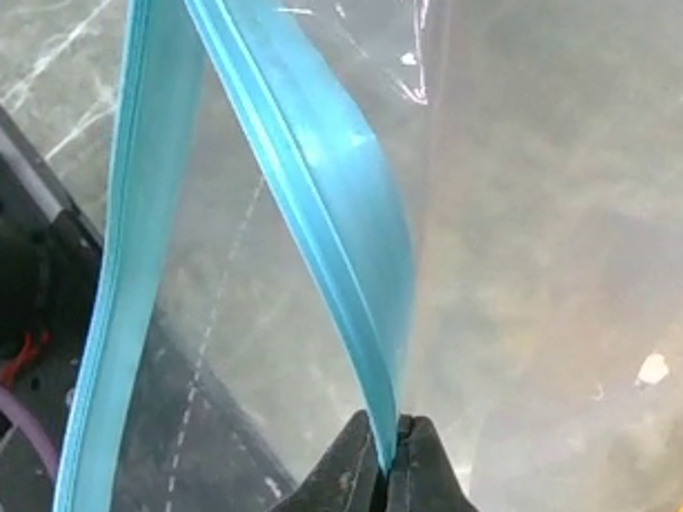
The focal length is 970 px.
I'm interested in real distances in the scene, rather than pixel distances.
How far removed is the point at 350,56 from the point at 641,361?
184mm

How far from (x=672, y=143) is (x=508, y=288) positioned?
79 mm

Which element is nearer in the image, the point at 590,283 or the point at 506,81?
the point at 590,283

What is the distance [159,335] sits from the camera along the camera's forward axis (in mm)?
462

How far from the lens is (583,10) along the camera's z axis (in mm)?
356

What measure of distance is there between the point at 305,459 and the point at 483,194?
13.0 centimetres

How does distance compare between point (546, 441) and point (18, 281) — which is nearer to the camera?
point (546, 441)

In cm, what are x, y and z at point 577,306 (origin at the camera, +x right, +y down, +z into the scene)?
(8.5, 1.8, 34.0)

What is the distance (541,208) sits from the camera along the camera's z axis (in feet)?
1.170

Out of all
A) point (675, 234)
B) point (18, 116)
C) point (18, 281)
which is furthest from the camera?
point (18, 116)

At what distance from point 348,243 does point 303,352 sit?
0.936ft

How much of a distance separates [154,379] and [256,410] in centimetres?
6.5

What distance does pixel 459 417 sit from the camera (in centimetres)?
35.1

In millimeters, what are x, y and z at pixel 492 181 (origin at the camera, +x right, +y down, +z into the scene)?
(59, -28, 371)

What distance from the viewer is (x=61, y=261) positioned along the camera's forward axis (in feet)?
1.634

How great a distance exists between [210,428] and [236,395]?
0.020m

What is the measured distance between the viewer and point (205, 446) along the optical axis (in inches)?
16.85

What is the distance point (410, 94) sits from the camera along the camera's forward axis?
39.8 centimetres

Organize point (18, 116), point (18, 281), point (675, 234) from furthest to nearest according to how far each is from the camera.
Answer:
point (18, 116), point (18, 281), point (675, 234)

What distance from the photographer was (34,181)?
1.762 ft

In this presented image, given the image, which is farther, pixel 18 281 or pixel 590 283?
pixel 18 281

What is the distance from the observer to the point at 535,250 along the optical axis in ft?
1.164

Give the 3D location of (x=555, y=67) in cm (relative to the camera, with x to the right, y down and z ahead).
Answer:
(8.1, -7.0, 36.1)
